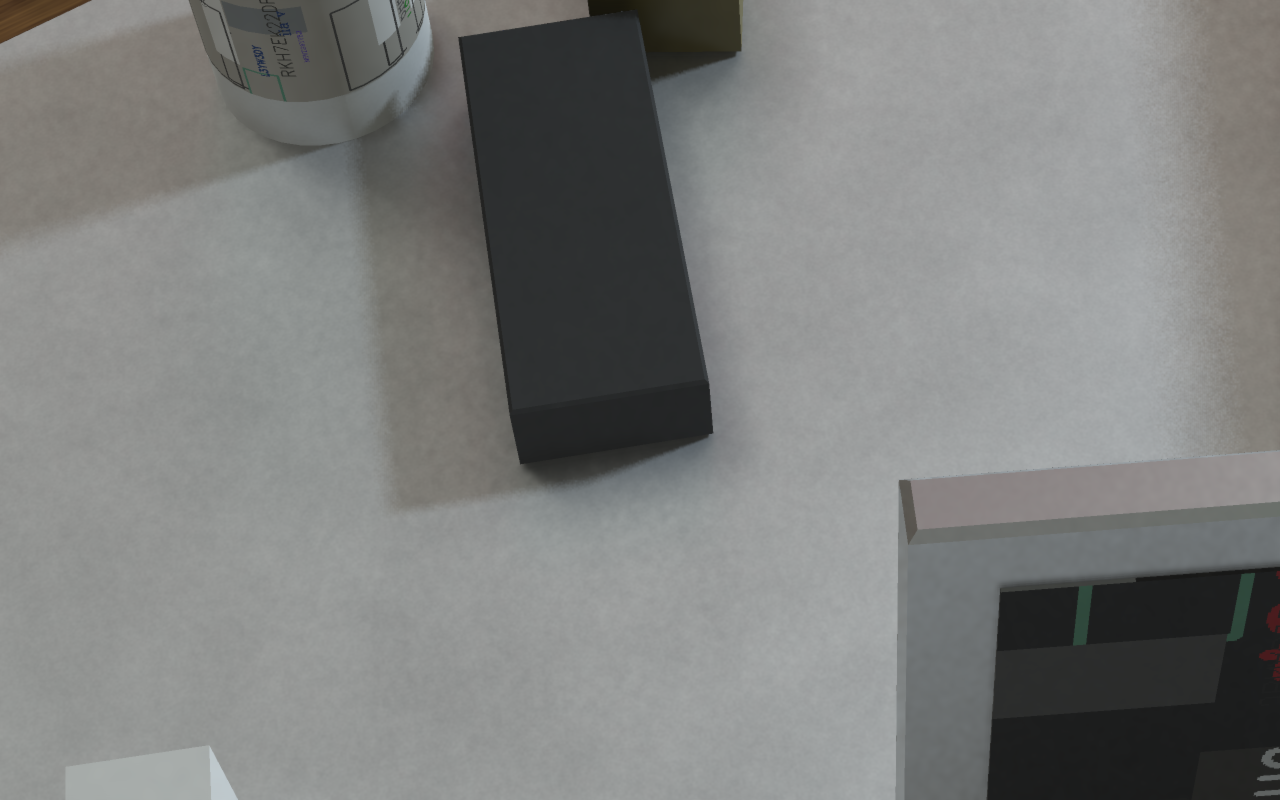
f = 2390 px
### What is the distance between the block at (583, 239) and pixel (1029, 637), measured point to point in cm? Round it.
26 cm

### What is the distance between pixel (1159, 604) and pixel (635, 55), measured point to point in cm? Round it.
29 cm

### What is the distance between pixel (694, 636) and pixel (692, 723), measured point to point in cm? Round it.
2 cm

### What is the distance between pixel (917, 598) and pixel (998, 379), measured point to point in cm? Round it.
25 cm

### Compared with the block at (583, 239), is pixel (1029, 637) farther from the camera? Answer yes or no.
no

